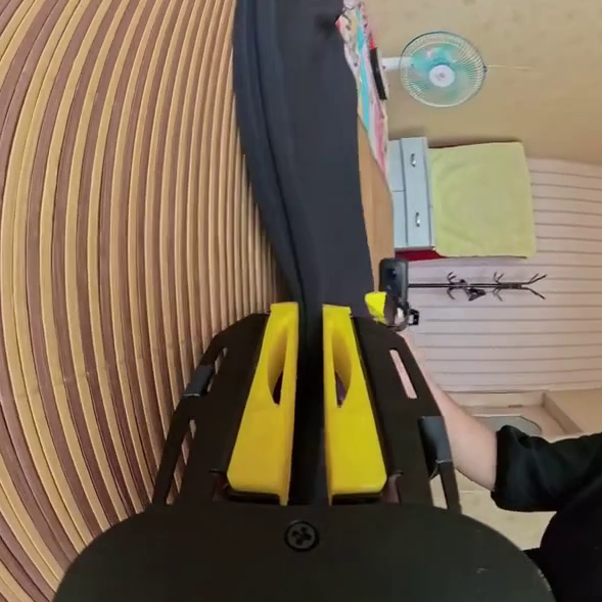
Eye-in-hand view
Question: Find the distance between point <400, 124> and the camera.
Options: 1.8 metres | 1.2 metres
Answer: 1.8 metres

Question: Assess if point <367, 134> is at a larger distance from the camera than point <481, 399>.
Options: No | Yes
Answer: No

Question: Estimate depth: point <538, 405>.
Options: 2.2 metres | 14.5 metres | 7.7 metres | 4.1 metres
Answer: 2.2 metres

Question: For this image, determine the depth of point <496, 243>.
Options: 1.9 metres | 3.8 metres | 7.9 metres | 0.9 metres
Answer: 1.9 metres

